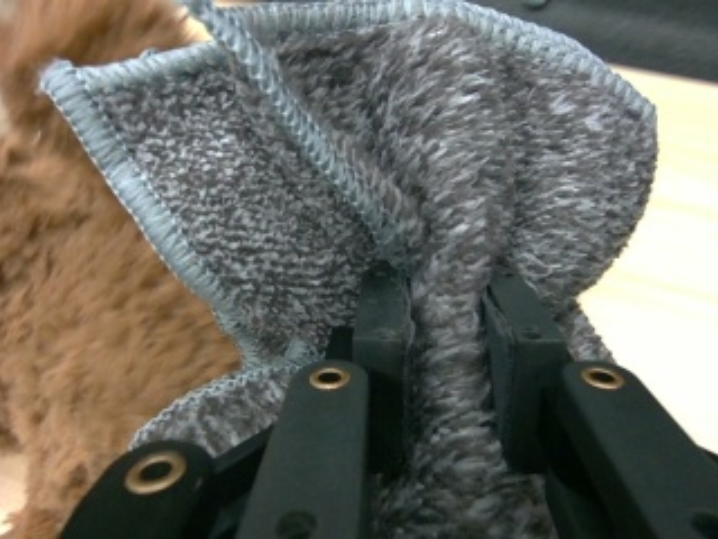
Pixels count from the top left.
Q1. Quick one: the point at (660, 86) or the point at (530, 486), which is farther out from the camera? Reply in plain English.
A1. The point at (660, 86), it's more distant.

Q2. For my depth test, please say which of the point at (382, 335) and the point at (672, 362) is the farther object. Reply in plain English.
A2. The point at (672, 362), by depth.

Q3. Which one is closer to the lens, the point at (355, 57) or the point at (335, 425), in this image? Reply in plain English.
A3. The point at (335, 425), by the look of it.

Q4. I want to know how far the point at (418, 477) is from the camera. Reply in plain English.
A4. Its depth is about 83 millimetres.

